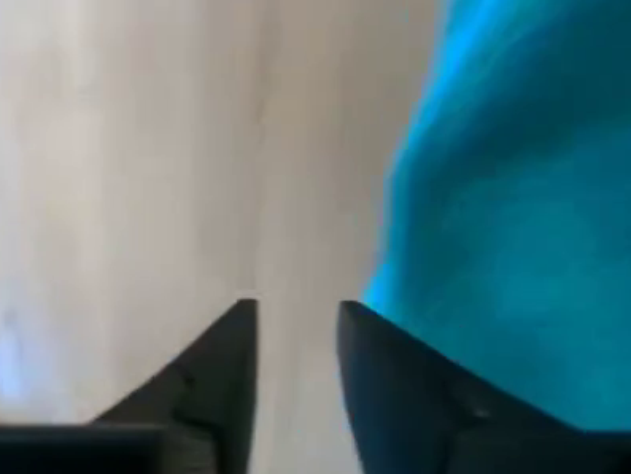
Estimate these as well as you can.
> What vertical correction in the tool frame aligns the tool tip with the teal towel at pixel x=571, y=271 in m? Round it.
0.01 m up
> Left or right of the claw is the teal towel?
right
